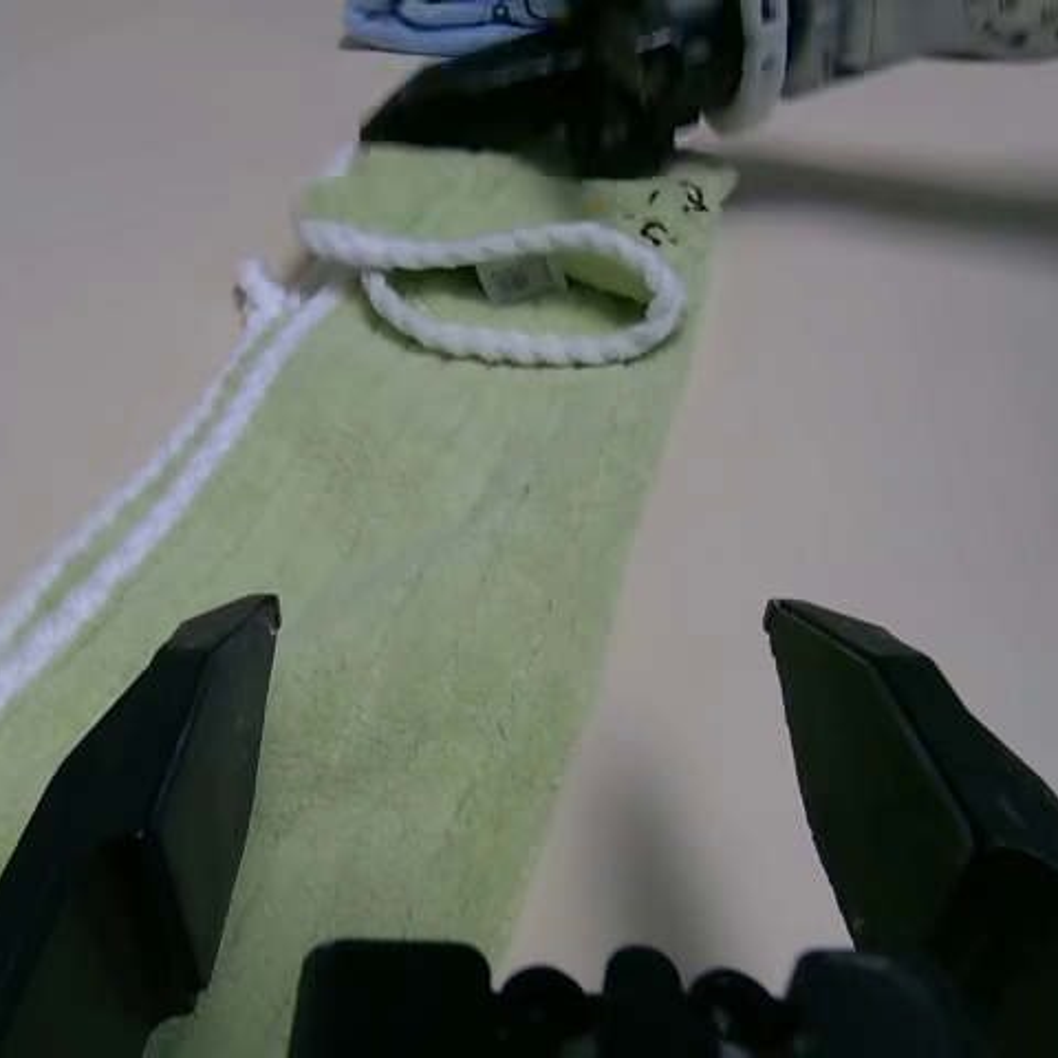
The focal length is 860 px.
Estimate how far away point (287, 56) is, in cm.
43.4
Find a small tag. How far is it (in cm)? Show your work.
Position in the image: (514, 278)
Opposite edges: (483, 286), (561, 273)
Size in the image = √((561 - 483)² + (286 - 273)²) = 79 px
Actual size ≈ 2.4 cm
Depth = focal length × actual size / size in the image = 860 × 2.4 / 79 = 26.1 cm
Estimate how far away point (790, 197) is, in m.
0.326
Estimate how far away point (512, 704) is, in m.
0.171
